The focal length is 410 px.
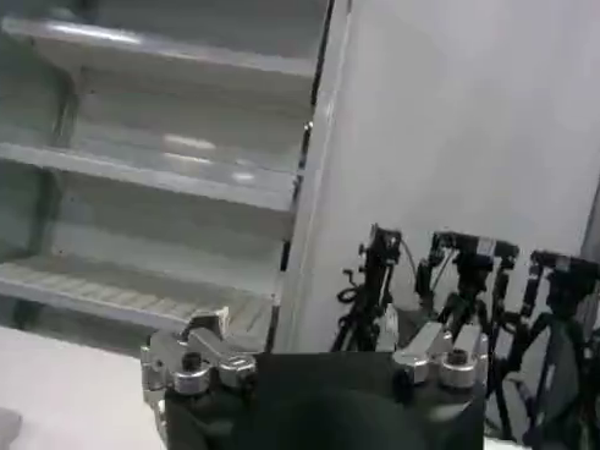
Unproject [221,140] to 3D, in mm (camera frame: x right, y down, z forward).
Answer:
(-275, -298, 1430)

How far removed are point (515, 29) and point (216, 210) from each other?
127.0cm

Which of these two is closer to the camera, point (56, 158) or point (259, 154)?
point (56, 158)

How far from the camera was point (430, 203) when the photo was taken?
152.9 centimetres

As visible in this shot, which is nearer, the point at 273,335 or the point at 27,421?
the point at 27,421

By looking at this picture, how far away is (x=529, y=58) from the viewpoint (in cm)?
148.3

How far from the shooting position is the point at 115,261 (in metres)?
1.46

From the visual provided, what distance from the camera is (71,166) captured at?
1.08m

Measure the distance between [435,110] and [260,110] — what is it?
653 mm

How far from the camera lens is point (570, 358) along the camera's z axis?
3.596 ft

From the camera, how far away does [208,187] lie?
1.03 metres

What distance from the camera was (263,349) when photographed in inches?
39.55

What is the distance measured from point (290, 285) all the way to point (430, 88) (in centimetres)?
100.5

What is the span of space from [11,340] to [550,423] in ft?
4.06

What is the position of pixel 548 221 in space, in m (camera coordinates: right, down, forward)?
(0.939, -0.011, 1.518)

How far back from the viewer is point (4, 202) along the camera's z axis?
4.165ft

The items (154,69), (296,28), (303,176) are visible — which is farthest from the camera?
(296,28)

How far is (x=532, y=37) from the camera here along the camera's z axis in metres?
1.48

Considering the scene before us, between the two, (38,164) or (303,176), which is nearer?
(303,176)

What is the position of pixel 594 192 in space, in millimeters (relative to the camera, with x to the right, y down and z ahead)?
(1107, -121, 1503)

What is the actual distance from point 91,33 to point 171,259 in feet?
2.41

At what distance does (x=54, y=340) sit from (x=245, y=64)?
744 millimetres

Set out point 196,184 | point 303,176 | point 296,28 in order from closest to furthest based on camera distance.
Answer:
point 303,176 < point 196,184 < point 296,28
